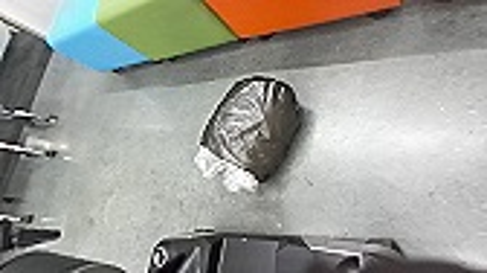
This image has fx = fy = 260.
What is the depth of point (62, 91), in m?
2.372
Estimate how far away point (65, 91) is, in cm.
232.5
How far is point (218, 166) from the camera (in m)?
0.931
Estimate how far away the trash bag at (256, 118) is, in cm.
84.4
